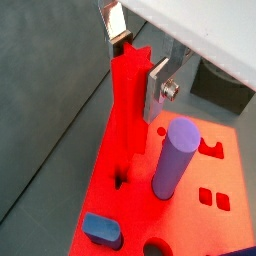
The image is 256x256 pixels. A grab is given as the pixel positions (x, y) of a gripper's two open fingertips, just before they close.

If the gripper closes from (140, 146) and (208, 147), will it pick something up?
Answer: Yes

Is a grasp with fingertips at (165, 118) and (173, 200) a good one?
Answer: Yes

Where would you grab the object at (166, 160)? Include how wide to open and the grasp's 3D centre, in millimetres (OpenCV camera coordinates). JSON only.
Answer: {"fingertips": [[154, 139], [198, 170]], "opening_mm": 55, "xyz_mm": [58, 22, 178]}

